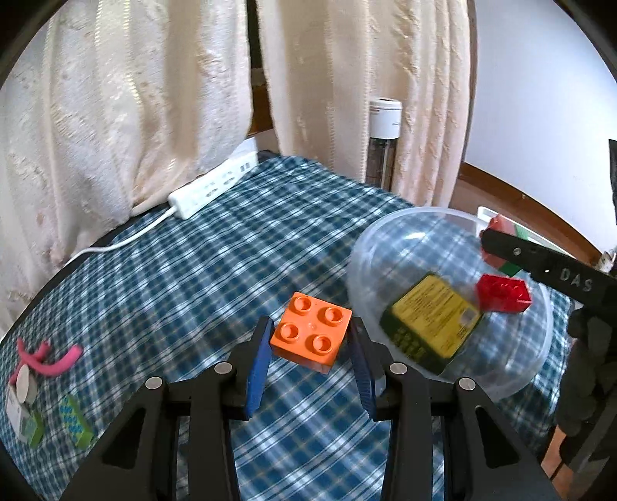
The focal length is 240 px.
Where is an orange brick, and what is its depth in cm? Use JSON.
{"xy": [309, 333], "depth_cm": 10.7}
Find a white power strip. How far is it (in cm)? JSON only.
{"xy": [189, 199], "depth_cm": 33.2}
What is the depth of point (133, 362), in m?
0.174
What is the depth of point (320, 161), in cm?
54.5
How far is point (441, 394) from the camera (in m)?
0.062
